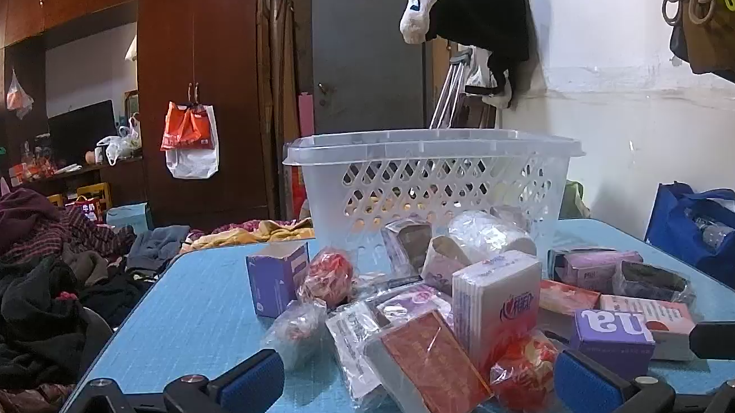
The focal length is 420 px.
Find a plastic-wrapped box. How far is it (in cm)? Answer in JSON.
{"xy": [422, 367], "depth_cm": 20.7}
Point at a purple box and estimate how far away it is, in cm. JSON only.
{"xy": [619, 342], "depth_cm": 22.0}
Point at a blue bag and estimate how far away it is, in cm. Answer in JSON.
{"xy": [672, 230], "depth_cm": 71.1}
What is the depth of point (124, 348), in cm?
27.6
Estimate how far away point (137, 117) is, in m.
2.155
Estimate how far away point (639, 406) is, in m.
0.080
